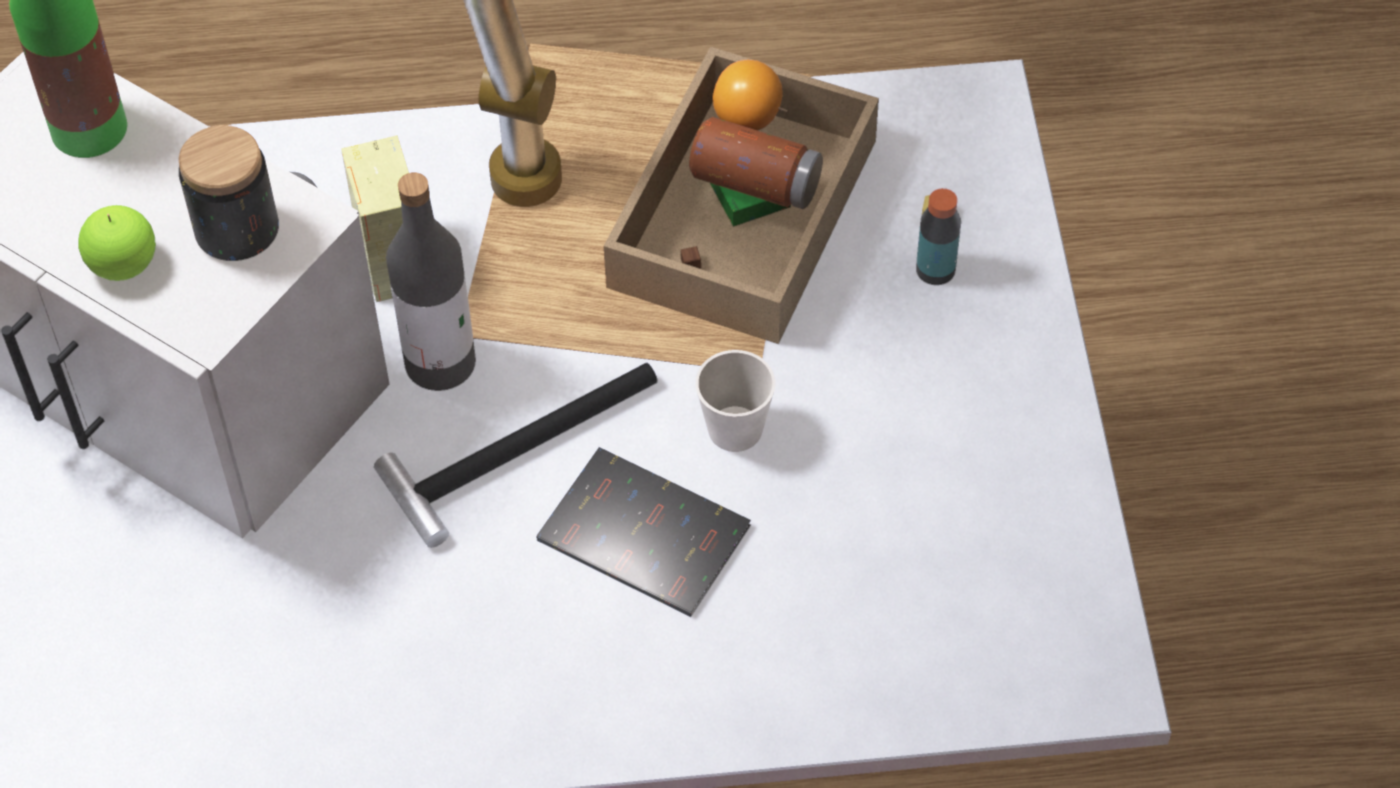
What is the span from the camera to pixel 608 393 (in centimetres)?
282.3

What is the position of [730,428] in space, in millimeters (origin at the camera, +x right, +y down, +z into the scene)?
(31, 35, 2760)

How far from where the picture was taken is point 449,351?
2803 mm

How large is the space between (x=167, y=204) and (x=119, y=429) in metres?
0.254

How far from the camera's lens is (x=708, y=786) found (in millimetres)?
2622

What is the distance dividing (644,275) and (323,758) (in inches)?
24.58

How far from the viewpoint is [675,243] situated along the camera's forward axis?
2.957m

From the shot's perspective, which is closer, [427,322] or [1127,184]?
[427,322]

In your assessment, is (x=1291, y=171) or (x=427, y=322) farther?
(x=1291, y=171)

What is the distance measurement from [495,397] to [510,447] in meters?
0.084

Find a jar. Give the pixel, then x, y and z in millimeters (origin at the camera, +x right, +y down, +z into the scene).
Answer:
(228,193), at (-436, -185, 2505)

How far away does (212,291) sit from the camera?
101.22 inches

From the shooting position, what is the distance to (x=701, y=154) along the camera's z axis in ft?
9.575

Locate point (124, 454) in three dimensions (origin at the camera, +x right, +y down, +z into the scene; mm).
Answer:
(-590, 62, 2781)

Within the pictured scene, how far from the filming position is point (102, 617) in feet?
8.877

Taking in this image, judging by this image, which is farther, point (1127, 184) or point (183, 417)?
point (1127, 184)

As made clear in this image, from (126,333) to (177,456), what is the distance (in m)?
0.191

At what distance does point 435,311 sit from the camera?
2.740m
